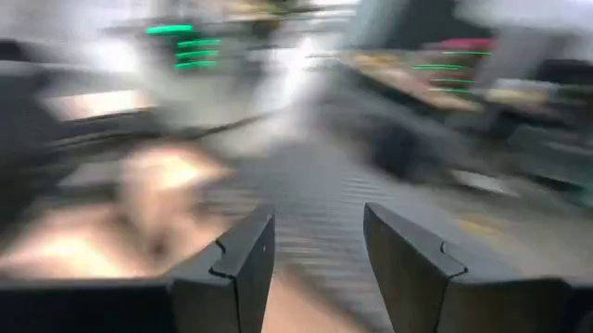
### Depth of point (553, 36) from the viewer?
8.1 ft

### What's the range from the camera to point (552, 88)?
8.3 ft

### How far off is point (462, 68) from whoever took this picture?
8.8 ft

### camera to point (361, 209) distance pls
1.1 ft

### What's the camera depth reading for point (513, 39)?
8.4 ft

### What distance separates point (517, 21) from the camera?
8.3 ft

